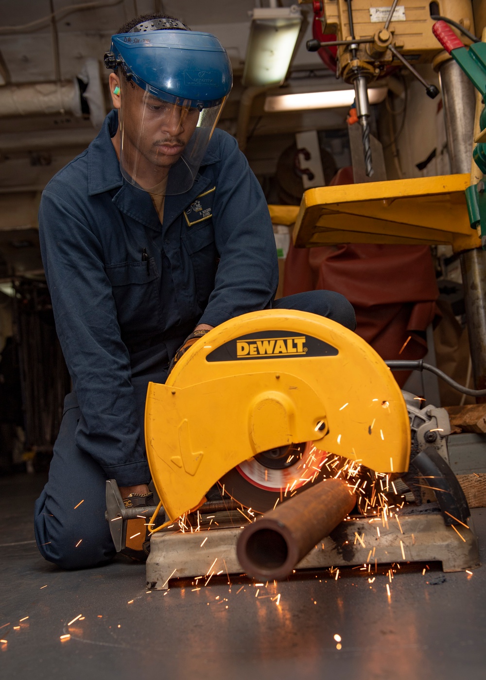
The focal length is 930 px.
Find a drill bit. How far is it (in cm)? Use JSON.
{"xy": [364, 120], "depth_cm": 221.8}
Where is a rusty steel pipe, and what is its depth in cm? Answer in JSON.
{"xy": [293, 530], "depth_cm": 110.6}
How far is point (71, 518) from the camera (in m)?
1.74
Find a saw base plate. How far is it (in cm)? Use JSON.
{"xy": [326, 554], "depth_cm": 138.4}
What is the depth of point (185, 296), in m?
1.91
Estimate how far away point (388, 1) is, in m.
2.25
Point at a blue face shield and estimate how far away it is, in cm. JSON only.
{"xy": [167, 105], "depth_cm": 162.3}
